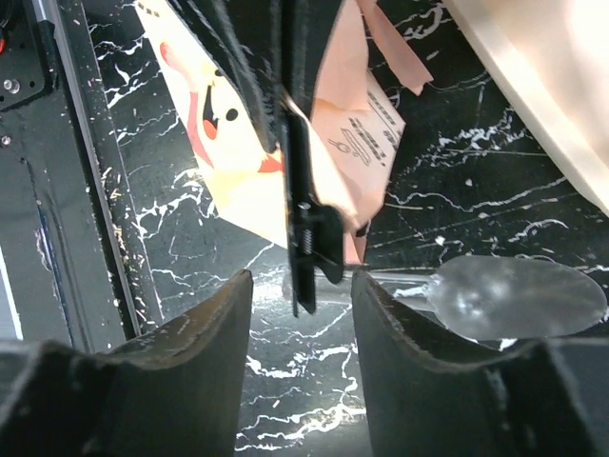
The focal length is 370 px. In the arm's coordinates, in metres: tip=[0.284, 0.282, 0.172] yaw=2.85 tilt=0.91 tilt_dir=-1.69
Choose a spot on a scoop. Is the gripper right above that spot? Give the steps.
Scoop: pixel (485, 297)
Spot straight below the gripper: (312, 277)
Offset right in the picture ≈ 0.103 m
Offset up in the picture ≈ -0.027 m
Picture right, in the arm's axes = (cos(yaw), sin(yaw)) = (cos(2.85), sin(2.85)) = (-0.958, 0.287)
Picture up, in the arm's axes = (-sin(yaw), cos(yaw)) = (-0.287, -0.958)
Move = offset right · picture right + offset up · picture up = 0.103 · (-0.958, 0.287) + (-0.027) · (-0.287, -0.958) = (-0.091, 0.055) m
New position = tip + move = (0.284, 0.282) + (-0.091, 0.055) = (0.193, 0.337) m
Length of the move = √((-0.091)² + 0.055²) = 0.106 m
Lined up (within 0.02 m)? 0.106 ≥ 0.02, so no
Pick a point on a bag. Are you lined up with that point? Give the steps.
Bag: pixel (356, 128)
Spot straight below the gripper: (312, 277)
Offset right in the picture ≈ 0.016 m
Offset up in the picture ≈ 0.079 m
Picture right, in the arm's axes = (cos(yaw), sin(yaw)) = (cos(2.85), sin(2.85)) = (-0.958, 0.287)
Picture up, in the arm's axes = (-sin(yaw), cos(yaw)) = (-0.287, -0.958)
Move = offset right · picture right + offset up · picture up = 0.016 · (-0.958, 0.287) + 0.079 · (-0.287, -0.958) = (-0.038, -0.071) m
New position = tip + move = (0.284, 0.282) + (-0.038, -0.071) = (0.246, 0.211) m
Length of the move = √((-0.038)² + (-0.071)²) = 0.081 m
Lined up (within 0.02 m)? 0.081 ≥ 0.02, so no
